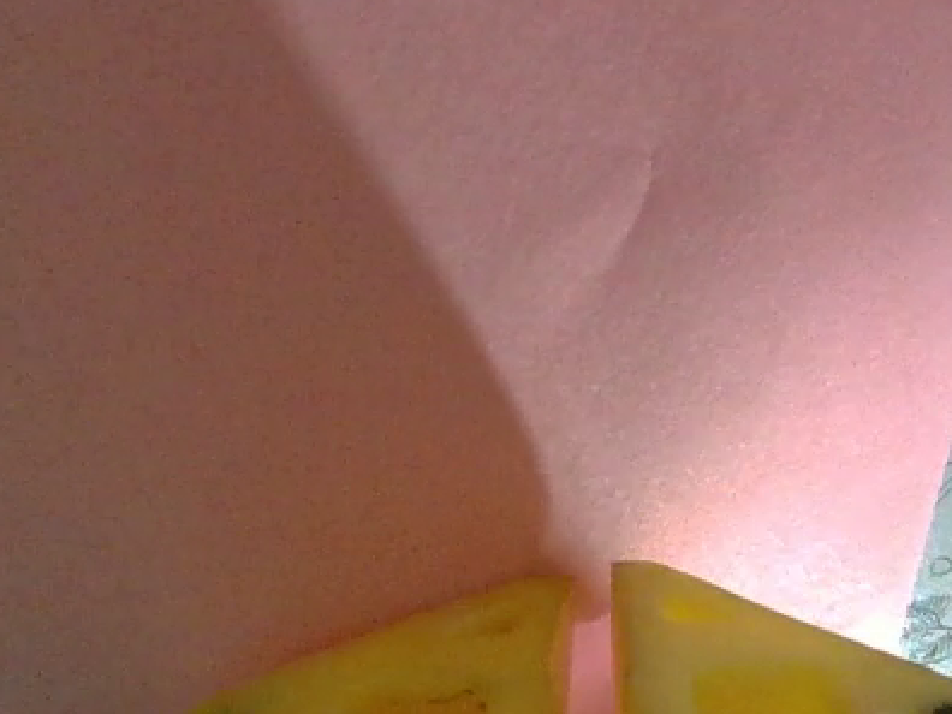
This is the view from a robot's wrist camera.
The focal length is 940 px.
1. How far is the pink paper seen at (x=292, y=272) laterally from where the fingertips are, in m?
Left by 0.020 m.
